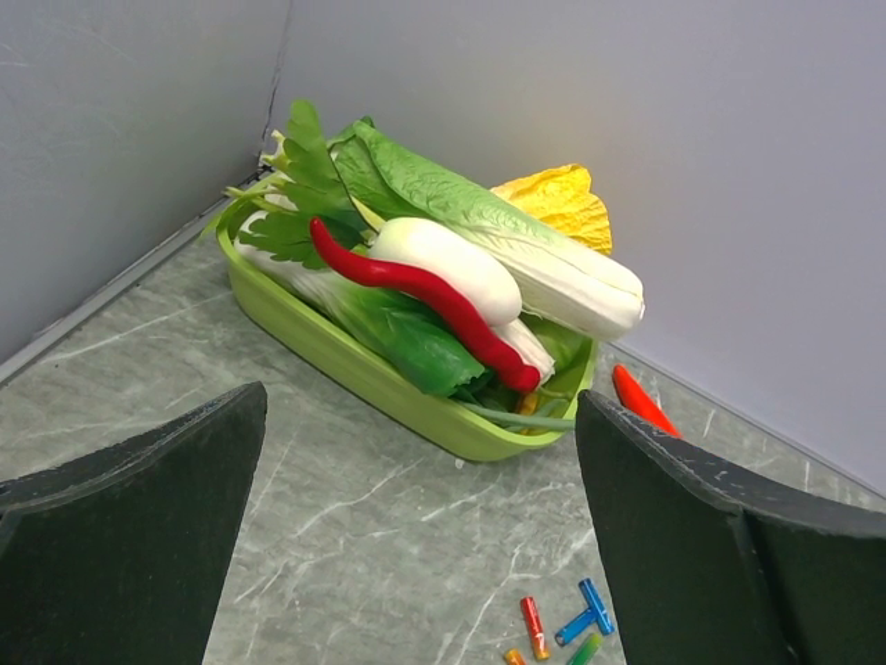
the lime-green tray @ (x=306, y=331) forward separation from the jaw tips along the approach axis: 0.205 meters
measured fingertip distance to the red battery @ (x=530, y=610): 0.337 meters
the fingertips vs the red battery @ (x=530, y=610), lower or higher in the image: Higher
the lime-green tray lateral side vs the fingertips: Left
